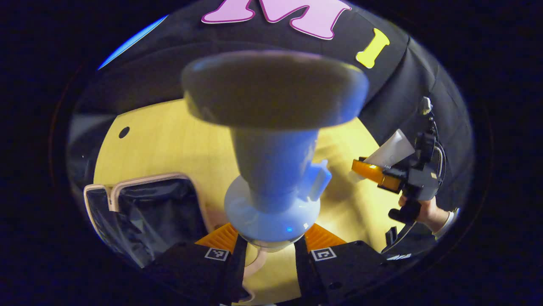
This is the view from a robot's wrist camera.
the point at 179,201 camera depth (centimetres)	20.0
